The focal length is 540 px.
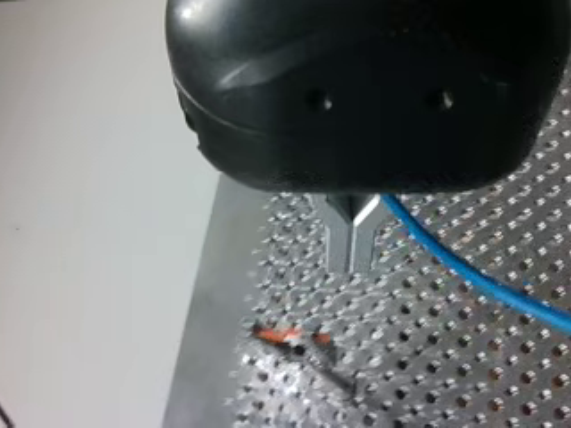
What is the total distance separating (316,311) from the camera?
406 mm

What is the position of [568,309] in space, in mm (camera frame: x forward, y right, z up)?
(358, 190, -64)

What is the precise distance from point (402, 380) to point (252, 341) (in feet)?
0.376

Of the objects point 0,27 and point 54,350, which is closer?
point 54,350

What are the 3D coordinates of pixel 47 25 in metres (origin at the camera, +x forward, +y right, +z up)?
(0.666, -0.284, 0.224)

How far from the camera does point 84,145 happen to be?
0.555 meters

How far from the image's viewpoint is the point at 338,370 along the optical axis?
15.05 inches

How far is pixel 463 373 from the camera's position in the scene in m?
0.362

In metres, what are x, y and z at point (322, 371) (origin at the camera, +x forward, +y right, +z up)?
(0.385, 0.026, -0.113)

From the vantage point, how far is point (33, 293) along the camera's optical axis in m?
0.490

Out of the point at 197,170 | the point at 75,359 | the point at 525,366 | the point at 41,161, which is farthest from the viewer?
the point at 41,161

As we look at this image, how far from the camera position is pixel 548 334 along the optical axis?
353mm

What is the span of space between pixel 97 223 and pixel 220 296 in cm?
15.0

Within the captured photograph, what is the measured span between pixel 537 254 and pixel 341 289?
143 millimetres

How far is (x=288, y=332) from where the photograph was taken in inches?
15.94

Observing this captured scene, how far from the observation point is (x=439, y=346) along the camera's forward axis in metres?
0.370

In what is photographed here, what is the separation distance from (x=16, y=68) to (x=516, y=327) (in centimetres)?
59.7

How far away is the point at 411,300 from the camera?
1.278ft

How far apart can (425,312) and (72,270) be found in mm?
308

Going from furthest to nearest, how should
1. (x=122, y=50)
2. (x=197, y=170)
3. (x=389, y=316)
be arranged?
(x=122, y=50), (x=197, y=170), (x=389, y=316)

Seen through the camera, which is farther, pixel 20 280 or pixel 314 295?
pixel 20 280

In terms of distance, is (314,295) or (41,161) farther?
(41,161)

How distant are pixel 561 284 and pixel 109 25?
21.31 inches
